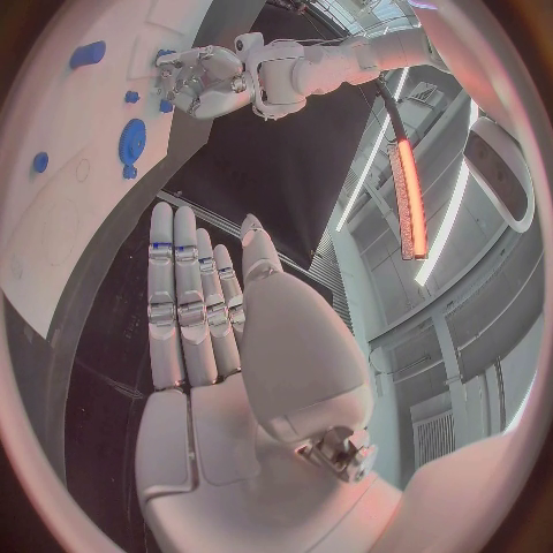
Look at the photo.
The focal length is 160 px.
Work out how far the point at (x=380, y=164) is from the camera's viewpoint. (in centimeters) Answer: Estimated at 255.1 cm.
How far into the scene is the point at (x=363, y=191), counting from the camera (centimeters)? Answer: About 262.7 cm from the camera.
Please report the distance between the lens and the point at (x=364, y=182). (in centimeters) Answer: It's 230.3 cm away.
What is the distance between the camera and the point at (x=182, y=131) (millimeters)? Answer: Approximately 336 mm.
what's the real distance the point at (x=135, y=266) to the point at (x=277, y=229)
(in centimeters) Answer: Best guess: 108.3 cm.
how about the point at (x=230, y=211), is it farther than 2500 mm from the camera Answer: No.
